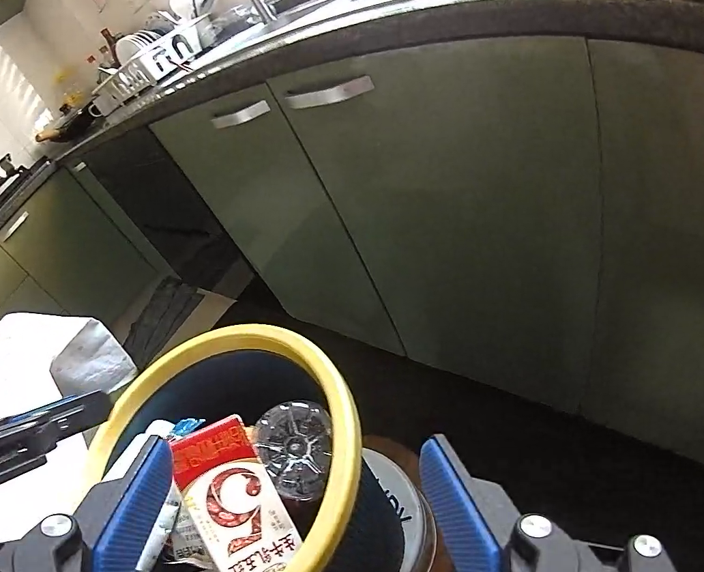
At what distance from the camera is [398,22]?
0.35 meters

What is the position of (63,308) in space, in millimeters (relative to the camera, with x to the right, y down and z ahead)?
(-1131, 59, 1375)

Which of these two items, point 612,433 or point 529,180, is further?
point 612,433

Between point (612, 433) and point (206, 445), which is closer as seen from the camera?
point (206, 445)

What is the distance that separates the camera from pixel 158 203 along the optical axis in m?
1.06

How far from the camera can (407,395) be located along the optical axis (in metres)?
0.92

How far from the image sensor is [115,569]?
0.06 m

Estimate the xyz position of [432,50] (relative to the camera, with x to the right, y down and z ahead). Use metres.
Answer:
(0.084, -0.229, 0.356)

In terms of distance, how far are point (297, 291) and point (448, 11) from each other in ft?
2.57

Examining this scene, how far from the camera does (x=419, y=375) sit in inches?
36.97

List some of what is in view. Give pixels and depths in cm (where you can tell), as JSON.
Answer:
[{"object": "red-white carton", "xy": [236, 504], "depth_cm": 20.5}, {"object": "bin", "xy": [335, 395], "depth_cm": 23.0}, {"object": "clear plastic bottle", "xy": [294, 450]}]

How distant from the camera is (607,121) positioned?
0.30 metres

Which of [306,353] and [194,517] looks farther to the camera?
[306,353]

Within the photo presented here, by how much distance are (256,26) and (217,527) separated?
1055mm

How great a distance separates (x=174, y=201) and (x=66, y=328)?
58.3 cm

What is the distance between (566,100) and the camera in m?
0.32

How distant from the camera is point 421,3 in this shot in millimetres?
335

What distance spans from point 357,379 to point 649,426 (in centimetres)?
67.4
